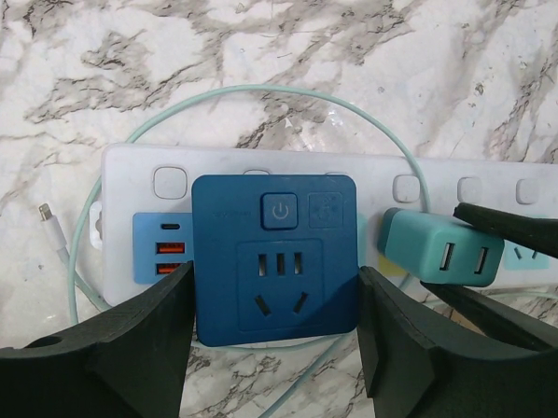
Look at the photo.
- Tap the dark blue cube adapter @ x=275, y=237 on its left side, camera view. Does the dark blue cube adapter @ x=275, y=237 end up farther or closer, relative to the teal two-port plug @ x=437, y=247?
- closer
- If the dark blue cube adapter @ x=275, y=237 were slid straight toward the teal two-port plug @ x=437, y=247, would it move left or right across the image?
- right
